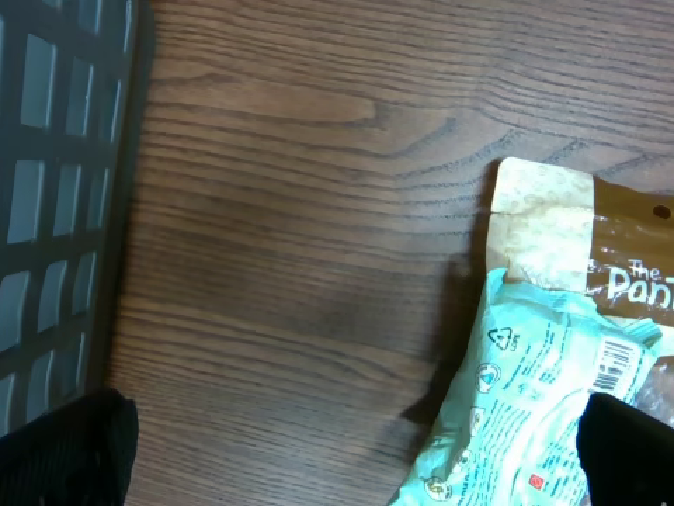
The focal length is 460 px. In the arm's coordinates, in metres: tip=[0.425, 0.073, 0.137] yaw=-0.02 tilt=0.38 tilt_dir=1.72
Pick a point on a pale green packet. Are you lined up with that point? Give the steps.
Pale green packet: pixel (549, 356)
Spot straight below the gripper: (363, 295)
Gap right in the image ≈ 0.076 m
Gap up in the image ≈ -0.013 m
Image right, in the arm's axes = (cos(yaw), sin(yaw)) = (cos(-0.02), sin(-0.02)) = (1.000, -0.020)
Image up, in the arm's axes = (-sin(yaw), cos(yaw)) = (0.020, 1.000)
Move = gap right · image right + gap up · image up = 0.076 · (1.000, -0.020) + (-0.013) · (0.020, 1.000) = (0.076, -0.015) m
Goal = tip + move = (0.425, 0.073) + (0.076, -0.015) = (0.501, 0.058) m
Length of the move = √(0.076² + (-0.015)²) = 0.077 m
Lined up (within 0.02 m)? 0.077 ≥ 0.02, so no
